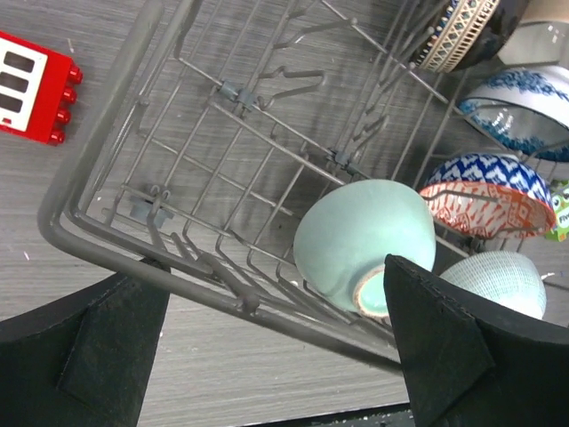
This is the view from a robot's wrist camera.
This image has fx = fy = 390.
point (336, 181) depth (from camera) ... 36.7 cm
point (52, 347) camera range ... 7.2 cm
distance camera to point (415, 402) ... 11.4 cm
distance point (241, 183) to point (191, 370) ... 17.9 cm
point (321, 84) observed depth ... 36.8 cm
